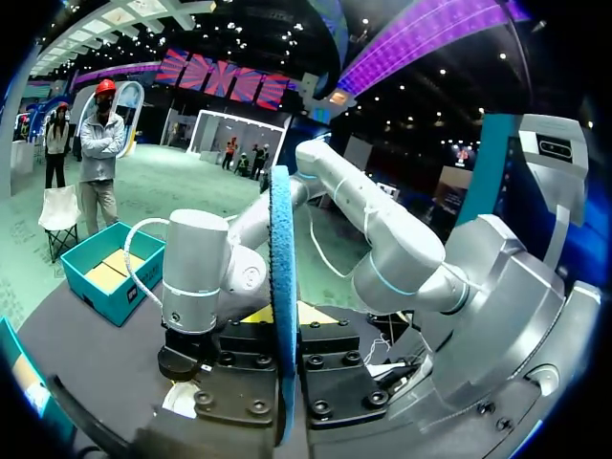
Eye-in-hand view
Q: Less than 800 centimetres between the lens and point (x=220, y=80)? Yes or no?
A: Yes
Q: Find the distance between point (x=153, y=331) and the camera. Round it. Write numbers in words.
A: Forty-five centimetres
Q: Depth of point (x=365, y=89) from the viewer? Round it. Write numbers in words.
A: Four hundred eighty centimetres
